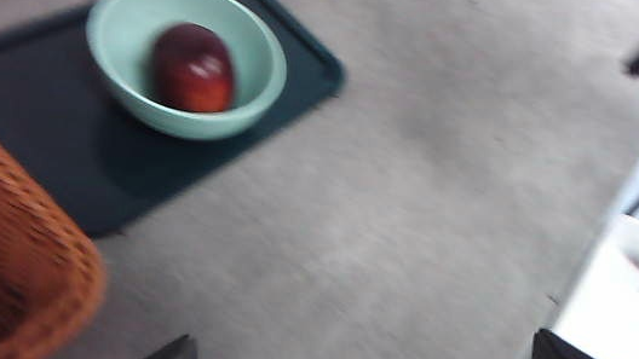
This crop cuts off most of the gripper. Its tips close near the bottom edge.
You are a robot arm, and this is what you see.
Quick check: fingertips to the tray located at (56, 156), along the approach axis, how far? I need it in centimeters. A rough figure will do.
24 centimeters.
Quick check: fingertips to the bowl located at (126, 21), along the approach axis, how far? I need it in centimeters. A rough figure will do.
29 centimeters.
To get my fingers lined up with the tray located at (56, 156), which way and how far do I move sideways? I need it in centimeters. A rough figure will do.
Left by 20 centimeters.
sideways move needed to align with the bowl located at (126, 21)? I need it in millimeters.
Left by 165 millimeters.
